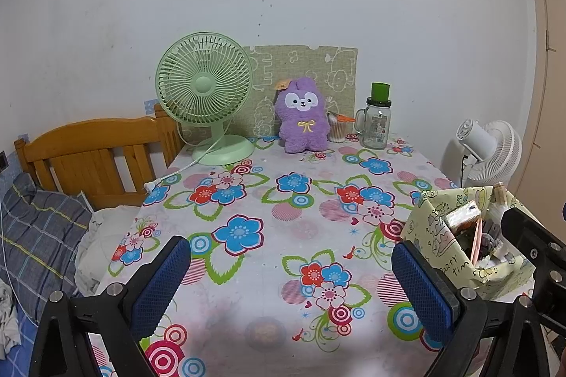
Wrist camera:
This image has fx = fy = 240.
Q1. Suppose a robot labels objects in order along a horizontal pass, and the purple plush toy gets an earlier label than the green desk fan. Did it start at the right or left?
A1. right

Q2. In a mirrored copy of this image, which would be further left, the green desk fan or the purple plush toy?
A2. the purple plush toy

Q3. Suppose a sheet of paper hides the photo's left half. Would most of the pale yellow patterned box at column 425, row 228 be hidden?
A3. no

